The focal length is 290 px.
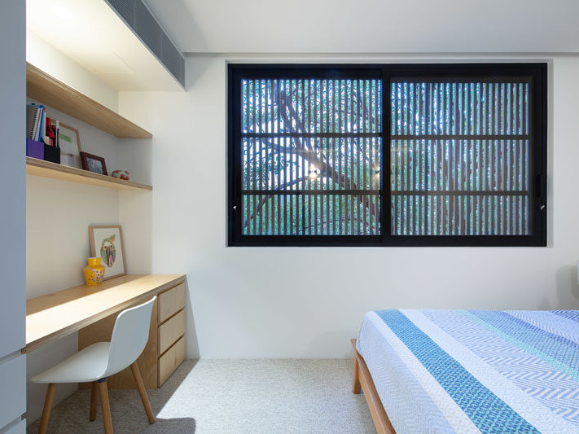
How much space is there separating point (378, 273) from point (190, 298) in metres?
1.66

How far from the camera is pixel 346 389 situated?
81.3 inches

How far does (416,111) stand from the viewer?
2.65 metres

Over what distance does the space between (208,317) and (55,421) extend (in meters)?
1.10

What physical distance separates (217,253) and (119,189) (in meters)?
1.01

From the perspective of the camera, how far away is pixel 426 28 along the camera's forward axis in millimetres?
2159

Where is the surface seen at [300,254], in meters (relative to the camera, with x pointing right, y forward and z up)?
(0.10, 2.59, -0.33)

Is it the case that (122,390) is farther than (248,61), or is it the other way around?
(248,61)

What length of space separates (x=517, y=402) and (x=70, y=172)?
2232mm

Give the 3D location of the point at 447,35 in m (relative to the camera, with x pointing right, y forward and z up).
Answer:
(1.23, 2.24, 1.42)

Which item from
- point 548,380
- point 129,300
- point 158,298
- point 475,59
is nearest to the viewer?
point 548,380

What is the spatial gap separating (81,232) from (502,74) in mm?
3770

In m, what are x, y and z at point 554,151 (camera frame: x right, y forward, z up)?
(2.36, 2.51, 0.58)

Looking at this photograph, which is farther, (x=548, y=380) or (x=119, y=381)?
(x=119, y=381)

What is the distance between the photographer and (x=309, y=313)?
2569mm

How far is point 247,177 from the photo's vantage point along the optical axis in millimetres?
2724

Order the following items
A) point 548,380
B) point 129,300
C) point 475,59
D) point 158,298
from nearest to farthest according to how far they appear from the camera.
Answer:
point 548,380
point 129,300
point 158,298
point 475,59

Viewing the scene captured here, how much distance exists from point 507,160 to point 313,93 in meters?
1.88

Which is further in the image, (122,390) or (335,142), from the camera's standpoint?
(335,142)

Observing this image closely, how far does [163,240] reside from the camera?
262cm

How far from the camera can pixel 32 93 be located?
5.53 feet

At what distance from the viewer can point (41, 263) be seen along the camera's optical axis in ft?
6.22

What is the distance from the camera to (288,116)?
8.87 feet
